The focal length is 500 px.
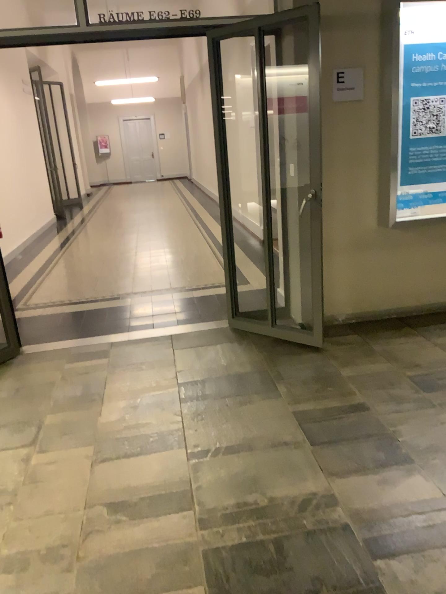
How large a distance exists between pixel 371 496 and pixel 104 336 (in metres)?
2.49

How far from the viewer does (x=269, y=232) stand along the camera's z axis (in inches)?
135

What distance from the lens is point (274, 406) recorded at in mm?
2777

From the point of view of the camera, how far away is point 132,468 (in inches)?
91.7

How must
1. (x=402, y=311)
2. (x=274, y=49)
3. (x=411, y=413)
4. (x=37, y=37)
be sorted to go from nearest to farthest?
(x=411, y=413) < (x=37, y=37) < (x=274, y=49) < (x=402, y=311)

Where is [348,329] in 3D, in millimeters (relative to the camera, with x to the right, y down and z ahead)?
(964, 298, 3779)

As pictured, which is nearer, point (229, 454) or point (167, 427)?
point (229, 454)

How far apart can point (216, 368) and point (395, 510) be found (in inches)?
60.5

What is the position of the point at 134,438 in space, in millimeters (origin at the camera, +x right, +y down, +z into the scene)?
(-452, 767, 2566)

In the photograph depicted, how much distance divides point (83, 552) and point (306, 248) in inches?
95.3

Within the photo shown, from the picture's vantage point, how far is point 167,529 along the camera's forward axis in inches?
76.7

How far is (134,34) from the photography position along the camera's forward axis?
327 centimetres

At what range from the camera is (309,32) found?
2.86 meters

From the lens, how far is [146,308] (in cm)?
453

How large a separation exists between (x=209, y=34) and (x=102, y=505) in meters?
2.85

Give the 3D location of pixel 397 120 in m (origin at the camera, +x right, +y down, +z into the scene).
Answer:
(1.20, -1.17, 3.40)

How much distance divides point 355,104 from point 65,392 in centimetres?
270

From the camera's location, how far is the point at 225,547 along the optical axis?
184 cm

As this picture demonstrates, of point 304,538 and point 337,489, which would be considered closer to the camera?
point 304,538

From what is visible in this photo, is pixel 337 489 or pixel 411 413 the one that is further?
pixel 411 413

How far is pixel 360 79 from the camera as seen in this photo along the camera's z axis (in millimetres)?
3328

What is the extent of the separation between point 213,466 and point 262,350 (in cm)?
131

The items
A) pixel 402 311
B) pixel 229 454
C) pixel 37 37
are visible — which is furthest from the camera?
pixel 402 311
